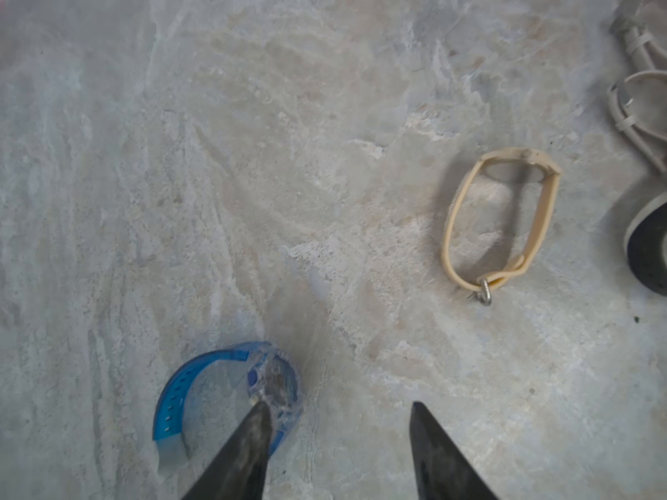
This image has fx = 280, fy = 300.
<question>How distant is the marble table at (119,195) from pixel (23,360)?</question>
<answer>12.7 centimeters</answer>
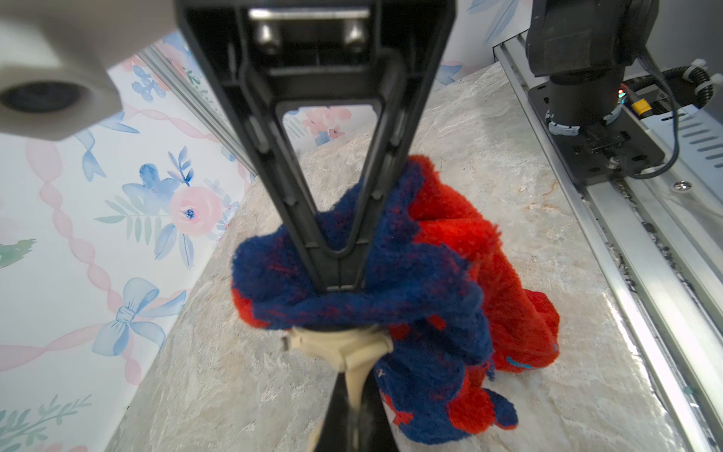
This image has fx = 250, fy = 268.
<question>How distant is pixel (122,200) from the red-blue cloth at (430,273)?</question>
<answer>69.4 centimeters</answer>
